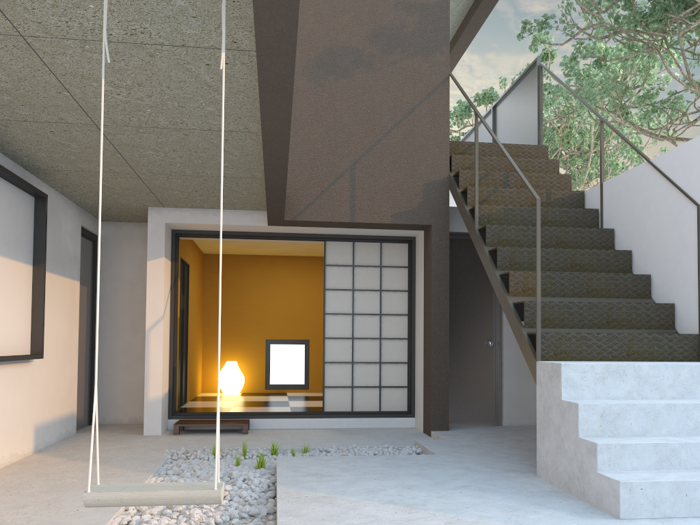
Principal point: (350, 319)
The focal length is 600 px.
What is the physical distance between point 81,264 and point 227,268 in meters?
3.09

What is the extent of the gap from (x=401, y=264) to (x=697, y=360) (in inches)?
127

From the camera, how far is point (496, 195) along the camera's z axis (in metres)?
5.42

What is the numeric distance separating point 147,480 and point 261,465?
81cm

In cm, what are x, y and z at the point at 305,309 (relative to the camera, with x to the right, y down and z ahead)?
(-67, -15, 912)

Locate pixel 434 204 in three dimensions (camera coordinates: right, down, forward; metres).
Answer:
(0.82, -1.12, 5.84)

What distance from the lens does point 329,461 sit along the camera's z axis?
4.25m

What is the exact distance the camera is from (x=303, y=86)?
5.72m

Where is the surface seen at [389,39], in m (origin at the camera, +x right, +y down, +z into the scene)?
(0.39, -2.71, 5.84)

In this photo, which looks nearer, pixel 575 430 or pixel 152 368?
pixel 575 430

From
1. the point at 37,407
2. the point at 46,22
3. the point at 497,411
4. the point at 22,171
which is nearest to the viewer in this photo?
the point at 46,22

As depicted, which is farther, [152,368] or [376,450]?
[152,368]

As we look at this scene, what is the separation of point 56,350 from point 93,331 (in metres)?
1.19

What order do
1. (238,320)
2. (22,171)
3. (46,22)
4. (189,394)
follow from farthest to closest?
(238,320) → (189,394) → (22,171) → (46,22)

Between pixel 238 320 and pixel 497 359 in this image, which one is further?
pixel 238 320

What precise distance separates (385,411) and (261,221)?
7.81ft

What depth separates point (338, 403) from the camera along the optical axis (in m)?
6.44

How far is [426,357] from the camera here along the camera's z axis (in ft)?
19.6

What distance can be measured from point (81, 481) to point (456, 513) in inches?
94.6

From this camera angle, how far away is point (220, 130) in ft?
12.0

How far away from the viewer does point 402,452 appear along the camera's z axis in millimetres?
4858

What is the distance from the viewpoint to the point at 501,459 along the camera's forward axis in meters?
4.37

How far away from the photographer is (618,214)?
499cm
